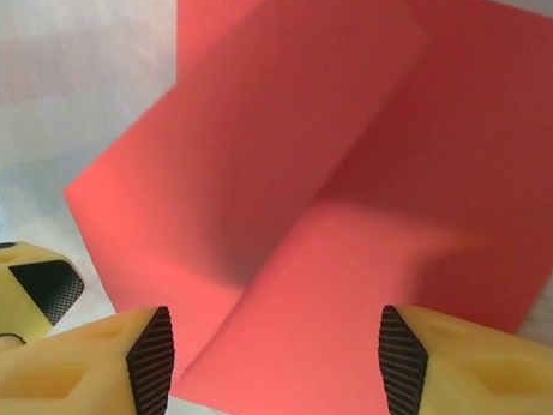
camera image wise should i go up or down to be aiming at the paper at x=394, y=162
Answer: Up
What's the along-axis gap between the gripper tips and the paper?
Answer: 0.4 in
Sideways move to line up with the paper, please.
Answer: 0.9 in right
